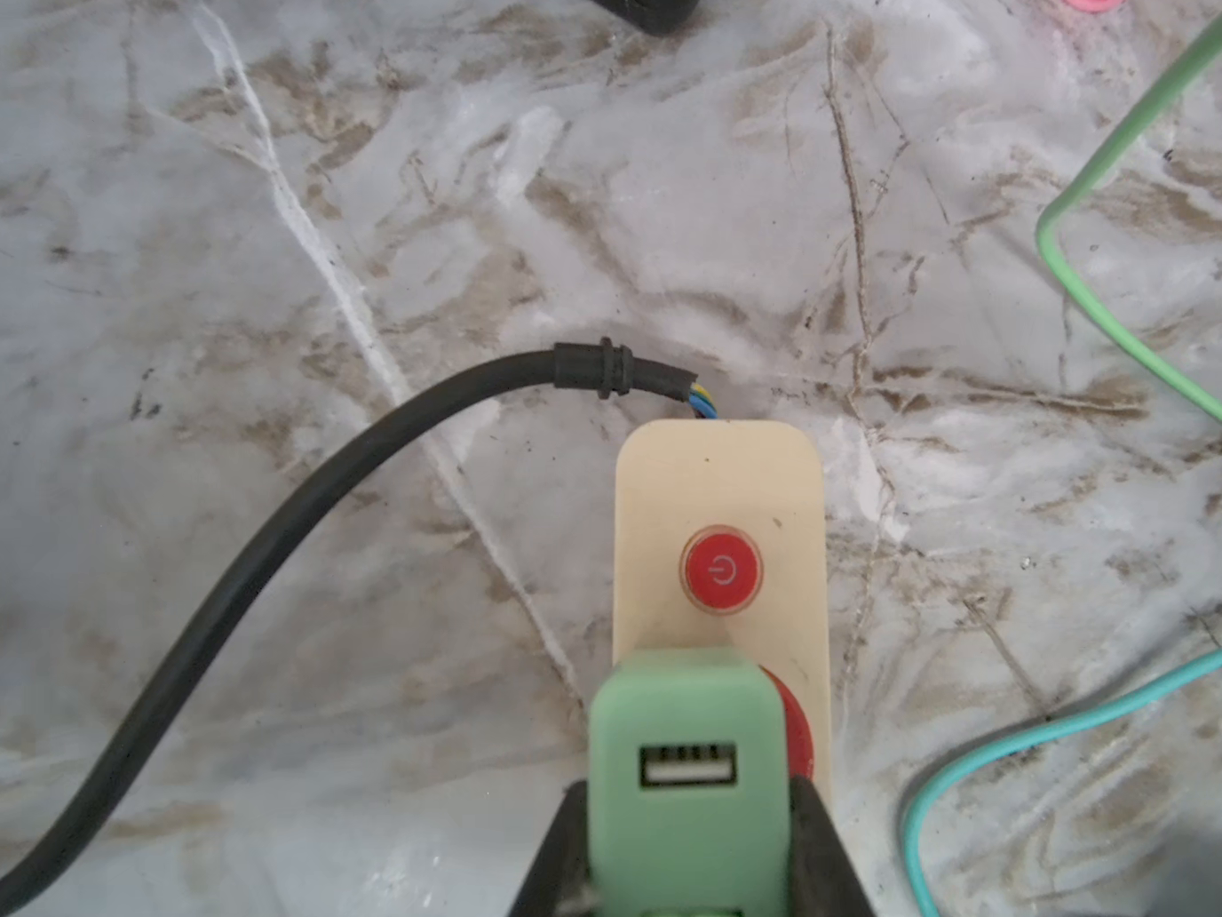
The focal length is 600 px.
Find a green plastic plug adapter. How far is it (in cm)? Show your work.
Pixel: (688, 801)
Edges: (587, 822), (790, 814)
Apparent size = √((790 − 587)² + (822 − 814)²) = 203 px
Physical size ≈ 2.8 cm
Distance from the camera = focal length × physical size ÷ apparent size = 600 × 2.8 ÷ 203 = 8.3 cm
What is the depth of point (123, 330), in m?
0.145
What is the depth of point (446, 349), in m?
0.147
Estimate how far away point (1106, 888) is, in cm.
13.9
